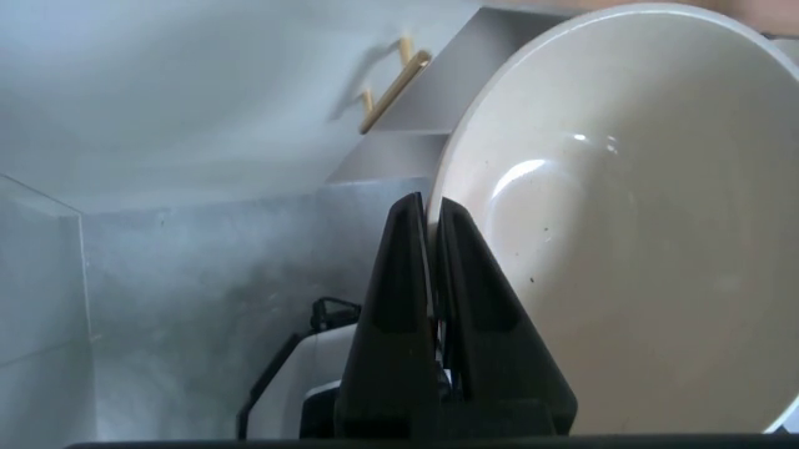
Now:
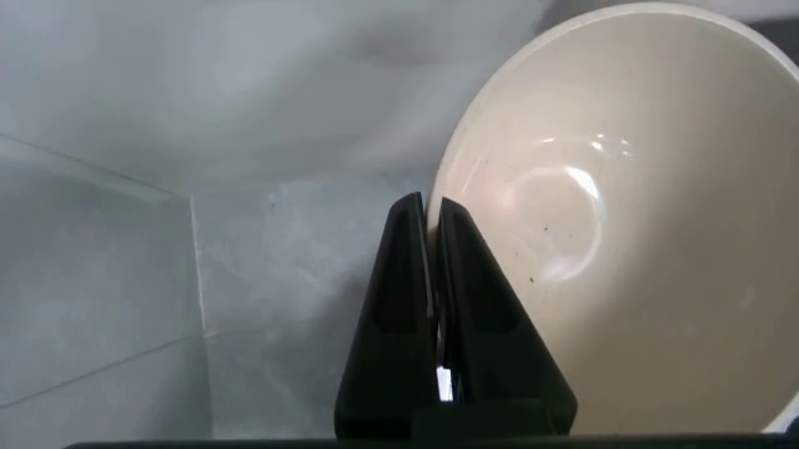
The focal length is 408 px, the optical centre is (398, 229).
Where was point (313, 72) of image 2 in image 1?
[239, 151]
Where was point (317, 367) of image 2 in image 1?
[201, 360]
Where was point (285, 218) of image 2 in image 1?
[173, 234]
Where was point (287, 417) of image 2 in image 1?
[172, 405]
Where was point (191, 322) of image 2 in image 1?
[80, 326]
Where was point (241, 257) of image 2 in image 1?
[130, 268]
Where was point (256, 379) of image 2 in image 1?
[142, 375]
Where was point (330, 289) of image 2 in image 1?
[213, 294]
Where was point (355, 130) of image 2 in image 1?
[252, 176]
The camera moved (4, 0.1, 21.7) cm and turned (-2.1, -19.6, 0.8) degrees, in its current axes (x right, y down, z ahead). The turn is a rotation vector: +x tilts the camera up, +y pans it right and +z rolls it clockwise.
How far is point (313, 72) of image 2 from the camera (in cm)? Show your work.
Match in image 1: (239, 151)
Lens distortion: small
With the camera's turn undone = (239, 151) rotated by (2.1, 19.6, -0.8) degrees = (384, 142)
Disparity in x = 384 − 313 = 71 px
Pixels from centre = 384 − 398 = -14 px
Depth = (focal length × move right − pixels from centre × move ahead) / disparity = (408 × 4 − (-14) × 21.7) / 71 = (1632 − (-303.8)) / 71 = 1935.8 / 71 = 27.3 cm
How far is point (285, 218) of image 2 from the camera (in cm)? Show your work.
Match in image 1: (173, 234)
Lens distortion: small
With the camera's turn undone = (173, 234) rotated by (2.1, 19.6, -0.8) degrees = (331, 221)
Disparity in x = 331 − 285 = 46 px
Pixels from centre = 331 − 398 = -67 px
Depth = (focal length × move right − pixels from centre × move ahead) / disparity = (408 × 4 − (-67) × 21.7) / 46 = (1632 − (-1453.9)) / 46 = 3085.9 / 46 = 67.1 cm
